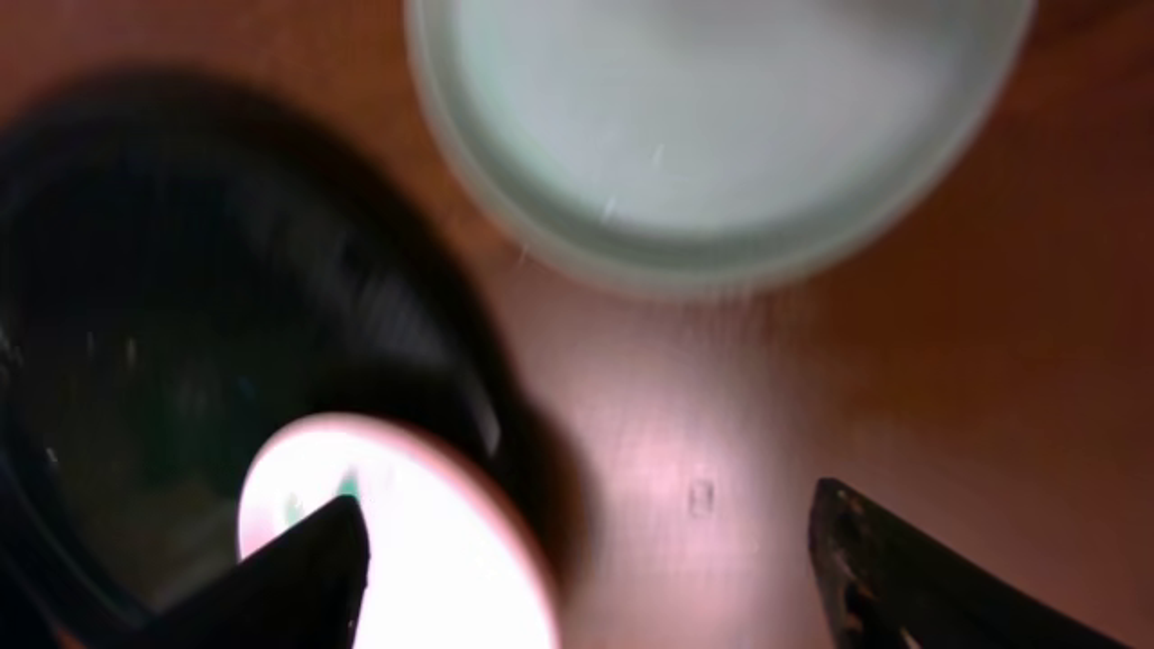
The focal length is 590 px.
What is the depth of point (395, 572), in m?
0.294
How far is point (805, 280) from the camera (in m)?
0.217
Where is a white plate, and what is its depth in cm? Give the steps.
Location: (698, 141)
Opposite edges: (442, 146), (963, 146)
Apparent span = 963 - 442 = 521 px
Actual span ≈ 18.7 cm
Distance = focal length * actual span / apparent span = 590 * 18.7 / 521 = 21.2 cm
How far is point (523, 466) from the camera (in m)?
0.271
